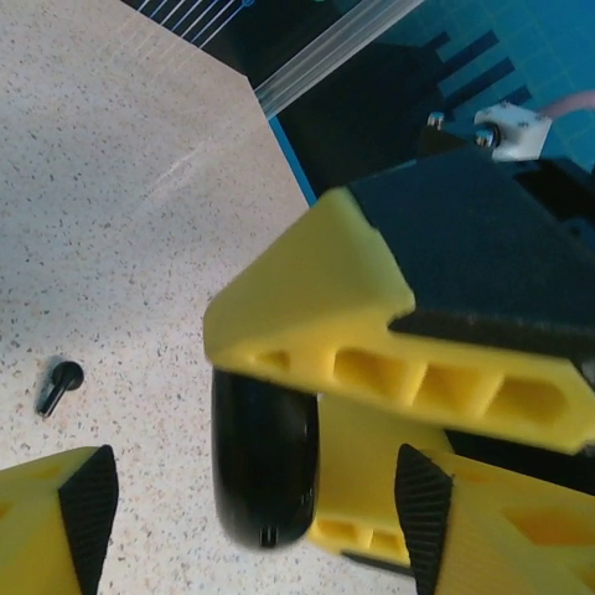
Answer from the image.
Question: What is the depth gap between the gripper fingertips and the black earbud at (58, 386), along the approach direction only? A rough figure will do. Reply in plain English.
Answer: Depth-wise, along the approach, the black earbud at (58, 386) lies in front of the fingers by 13 cm.

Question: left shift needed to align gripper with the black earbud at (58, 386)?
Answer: yes

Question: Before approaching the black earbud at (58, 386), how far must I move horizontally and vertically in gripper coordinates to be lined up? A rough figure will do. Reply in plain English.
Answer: The alignment correction needed for the black earbud at (58, 386) in the end effector's frame is 10 cm to the left and 8 cm down.

